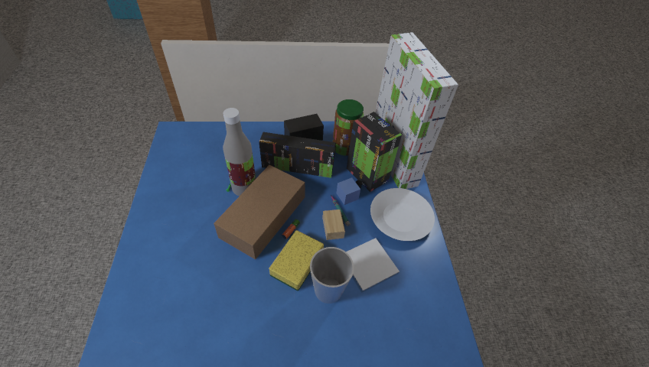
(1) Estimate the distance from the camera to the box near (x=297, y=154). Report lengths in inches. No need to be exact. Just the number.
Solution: 35
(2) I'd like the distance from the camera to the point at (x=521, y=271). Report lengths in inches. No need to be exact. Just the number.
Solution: 63
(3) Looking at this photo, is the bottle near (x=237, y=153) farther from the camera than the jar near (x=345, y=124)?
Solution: no
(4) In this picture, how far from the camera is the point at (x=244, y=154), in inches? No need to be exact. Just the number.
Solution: 31
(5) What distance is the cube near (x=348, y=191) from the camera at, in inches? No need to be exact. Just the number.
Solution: 34
